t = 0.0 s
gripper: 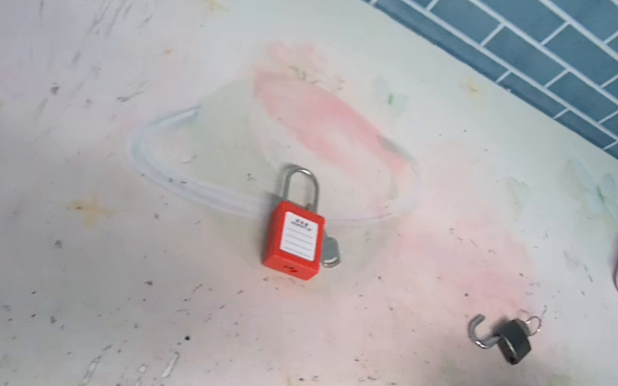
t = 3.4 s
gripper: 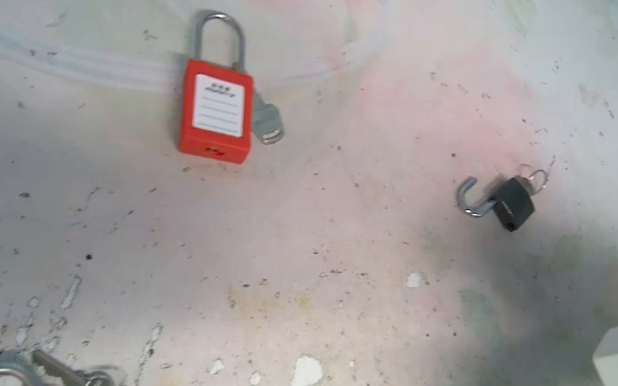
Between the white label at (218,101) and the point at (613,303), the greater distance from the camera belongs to the point at (613,303).
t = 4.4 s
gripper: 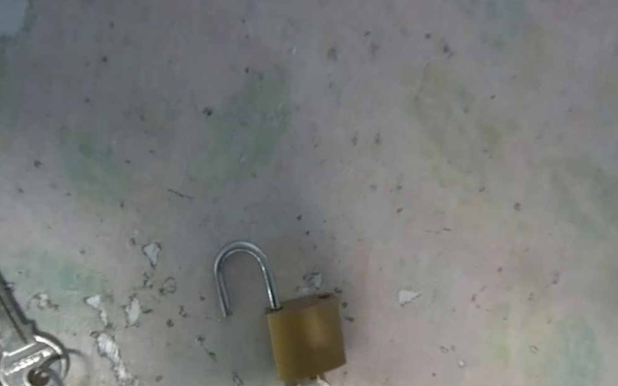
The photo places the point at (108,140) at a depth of 11.1 cm.
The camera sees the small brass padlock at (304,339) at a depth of 11.4 cm.
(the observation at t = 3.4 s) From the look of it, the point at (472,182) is 34.0 cm from the camera.
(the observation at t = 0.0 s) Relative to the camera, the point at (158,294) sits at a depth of 26.5 cm.
